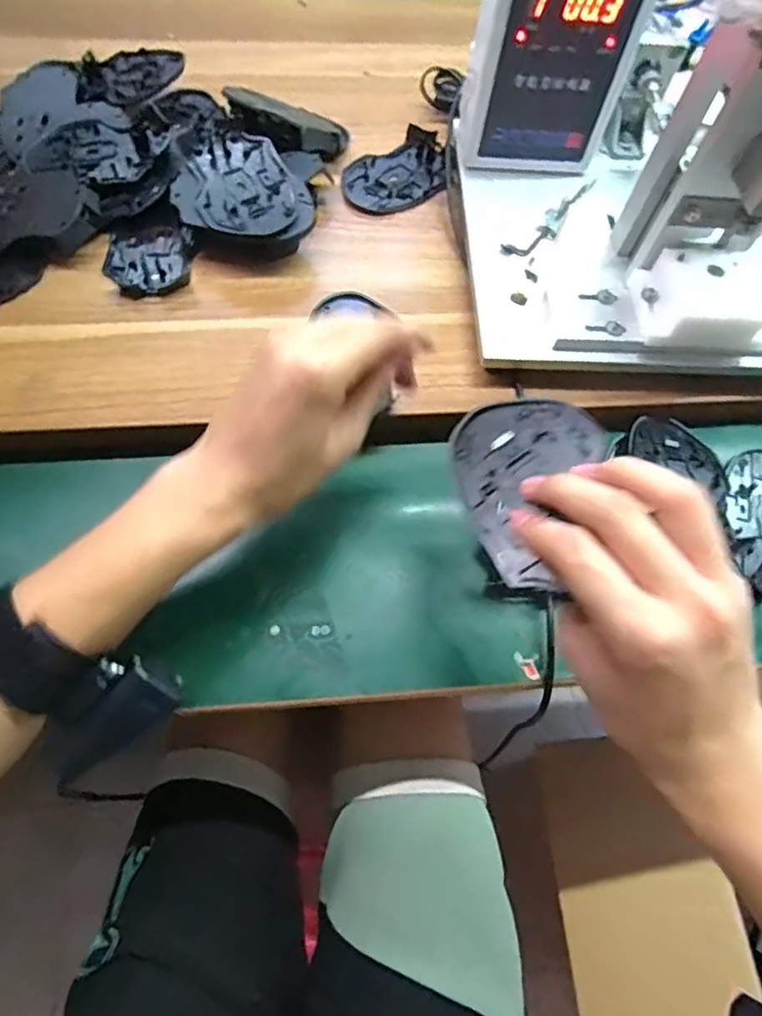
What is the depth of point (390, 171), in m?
0.50
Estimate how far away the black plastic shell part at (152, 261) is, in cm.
44.1
